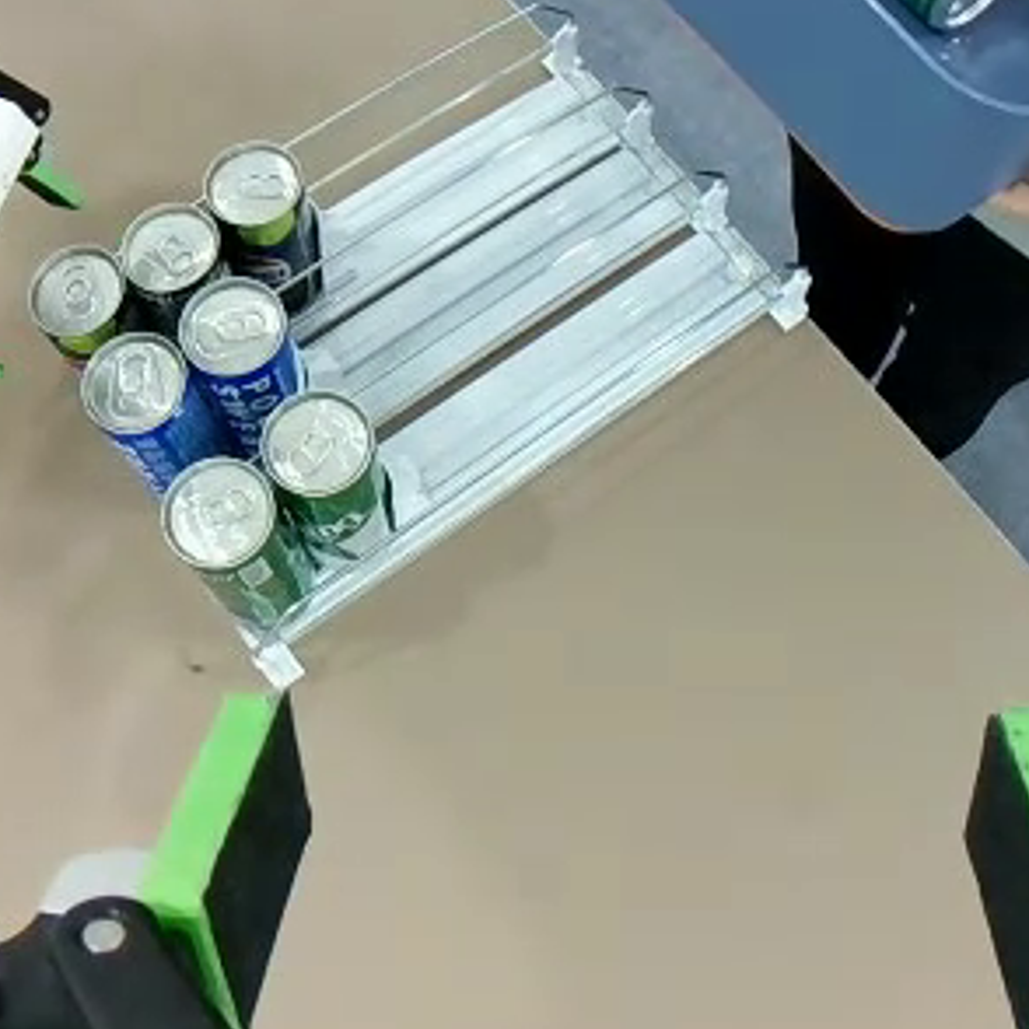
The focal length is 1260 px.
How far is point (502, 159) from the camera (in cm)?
78.3
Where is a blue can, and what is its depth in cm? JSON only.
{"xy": [236, 330], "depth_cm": 57.5}
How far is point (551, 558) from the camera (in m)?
0.688
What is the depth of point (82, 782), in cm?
61.7
